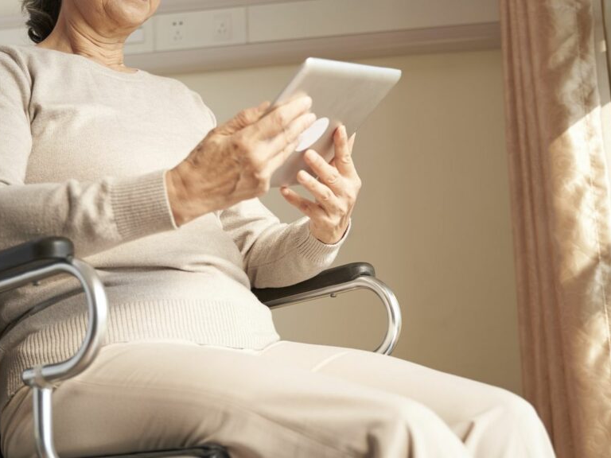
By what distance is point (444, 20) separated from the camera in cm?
278

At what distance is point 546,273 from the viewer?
6.89 feet

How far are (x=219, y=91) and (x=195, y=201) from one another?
2048mm

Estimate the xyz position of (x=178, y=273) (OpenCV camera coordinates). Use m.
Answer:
(-0.19, 0.07, 1.21)

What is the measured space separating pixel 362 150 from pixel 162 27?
872mm

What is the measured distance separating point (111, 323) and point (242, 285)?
29cm

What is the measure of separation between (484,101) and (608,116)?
3.13ft

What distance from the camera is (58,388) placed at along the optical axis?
3.40ft

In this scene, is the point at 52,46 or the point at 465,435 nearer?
the point at 465,435

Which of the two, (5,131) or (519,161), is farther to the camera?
(519,161)

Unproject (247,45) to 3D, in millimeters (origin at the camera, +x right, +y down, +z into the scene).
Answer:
(-209, -664, 2917)

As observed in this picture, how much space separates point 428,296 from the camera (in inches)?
111

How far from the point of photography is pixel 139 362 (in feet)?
3.31

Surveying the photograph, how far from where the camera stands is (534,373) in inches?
90.6

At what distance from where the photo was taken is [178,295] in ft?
3.82

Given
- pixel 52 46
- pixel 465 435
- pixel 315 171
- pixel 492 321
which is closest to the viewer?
pixel 465 435

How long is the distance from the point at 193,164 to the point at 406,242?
1.89 m

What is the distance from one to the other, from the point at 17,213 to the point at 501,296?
205 centimetres

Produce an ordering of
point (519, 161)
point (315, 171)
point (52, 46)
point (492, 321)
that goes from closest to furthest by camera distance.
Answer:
point (315, 171)
point (52, 46)
point (519, 161)
point (492, 321)

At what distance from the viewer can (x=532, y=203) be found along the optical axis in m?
2.23

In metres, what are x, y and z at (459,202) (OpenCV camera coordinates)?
(0.54, -0.09, 2.83)

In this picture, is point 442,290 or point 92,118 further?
point 442,290

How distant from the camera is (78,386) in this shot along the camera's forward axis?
1018 millimetres
